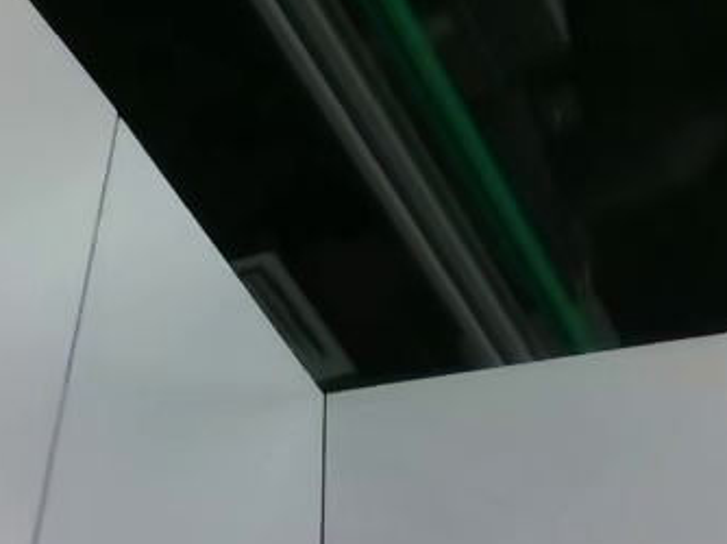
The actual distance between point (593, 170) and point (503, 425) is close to 7.4 ft.
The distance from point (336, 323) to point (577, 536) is 7.5 ft.
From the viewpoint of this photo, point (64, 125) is 3.1 ft away.
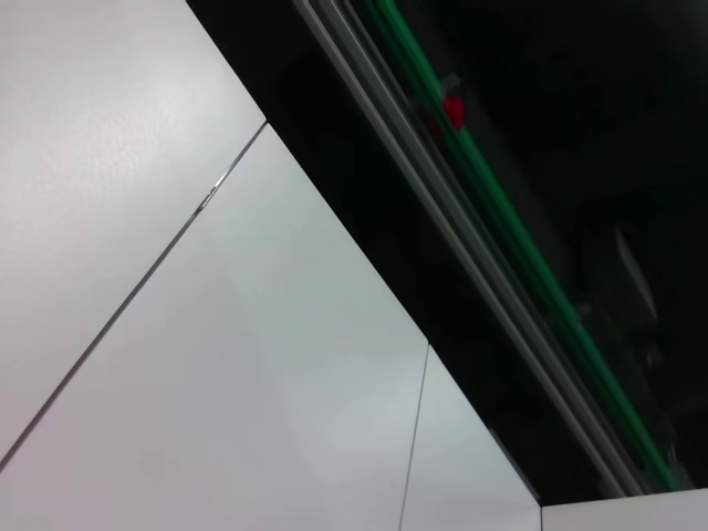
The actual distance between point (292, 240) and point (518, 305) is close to 5.8 ft.
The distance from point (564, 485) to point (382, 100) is 6.5 ft.
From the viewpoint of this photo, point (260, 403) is 2.1 ft away.
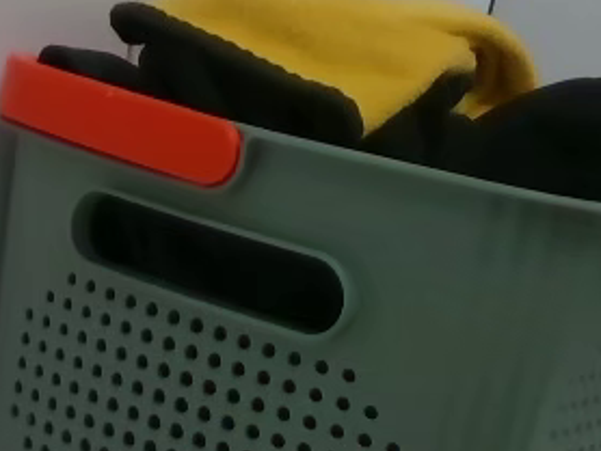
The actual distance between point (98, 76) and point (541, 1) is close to 1.6 ft.
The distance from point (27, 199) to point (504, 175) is 0.6 ft.
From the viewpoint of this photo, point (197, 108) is 1.6 ft away.
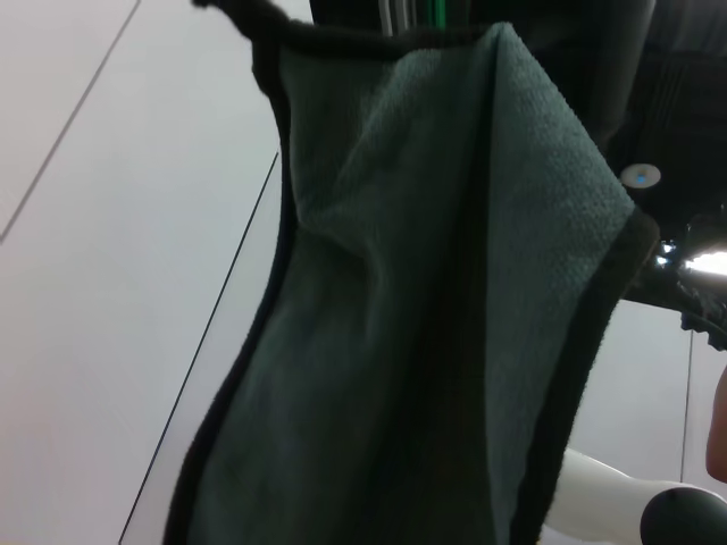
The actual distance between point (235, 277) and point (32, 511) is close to 1.3 ft.
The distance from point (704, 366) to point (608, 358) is 0.7 ft.
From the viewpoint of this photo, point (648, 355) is 4.8 ft away.
